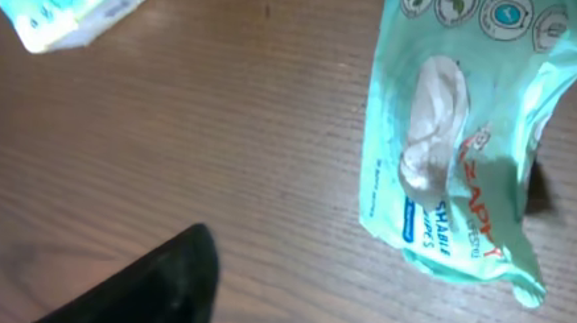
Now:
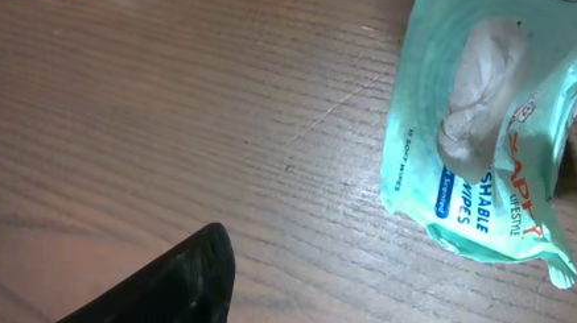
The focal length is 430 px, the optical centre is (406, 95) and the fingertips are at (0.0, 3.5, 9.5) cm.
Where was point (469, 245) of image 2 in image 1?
[440, 267]
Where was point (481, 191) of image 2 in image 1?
[437, 219]
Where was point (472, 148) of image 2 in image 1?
[431, 177]
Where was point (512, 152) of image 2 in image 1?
[469, 179]
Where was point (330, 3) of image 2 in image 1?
[309, 43]
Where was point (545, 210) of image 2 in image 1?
[512, 231]
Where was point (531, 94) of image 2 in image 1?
[481, 125]
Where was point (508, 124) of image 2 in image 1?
[460, 154]
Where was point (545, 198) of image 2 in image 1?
[514, 219]
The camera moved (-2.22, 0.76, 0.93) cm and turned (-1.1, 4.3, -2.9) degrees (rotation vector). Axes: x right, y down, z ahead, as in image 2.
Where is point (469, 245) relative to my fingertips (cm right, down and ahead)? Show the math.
In image 1: (440, 267)
Lens distortion: small
With the camera's turn undone = (440, 267) rotated by (1.1, -4.3, 2.9) degrees = (399, 258)
Parallax in x = 399 - 469 = -70 px
Pixels from centre = 399 - 406 = -7 px
Depth = (focal length · move right - pixels from centre · move ahead) / parallax = (430 · (-2.22) - (-7) · 0.93) / (-70) = (-954.6 - (-6.51)) / (-70) = -948.09 / (-70) = 13.5 cm
Right of the camera = (x - centre x) · depth / focal length = (469 - 406) · 13.5 / 430 = 2.0 cm
Down from the camera = (y - centre y) · depth / focal length = (245 - 95) · 13.5 / 430 = 4.7 cm
From the fingertips = (right, down, depth) - fingertips = (2.0, 4.7, 13.5) - (0.0, 3.5, 9.5) = (2.0, 1.2, 4.0) cm
Between the fingers? no
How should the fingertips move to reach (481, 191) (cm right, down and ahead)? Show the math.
In image 1: (437, 219)
Lens distortion: small
With the camera's turn undone = (437, 219) rotated by (1.1, -4.3, 2.9) degrees = (399, 210)
Parallax in x = 399 - 481 = -82 px
Pixels from centre = 399 - 406 = -7 px
Depth = (focal length · move right - pixels from centre · move ahead) / parallax = (430 · (-2.22) - (-7) · 0.93) / (-82) = (-954.6 - (-6.51)) / (-82) = -948.09 / (-82) = 11.6 cm
Right of the camera = (x - centre x) · depth / focal length = (481 - 406) · 11.6 / 430 = 2.0 cm
Down from the camera = (y - centre y) · depth / focal length = (191 - 95) · 11.6 / 430 = 2.6 cm
From the fingertips = (right, down, depth) - fingertips = (2.0, 2.6, 11.6) - (0.0, 3.5, 9.5) = (2.0, -0.9, 2.1) cm
Between the fingers? no
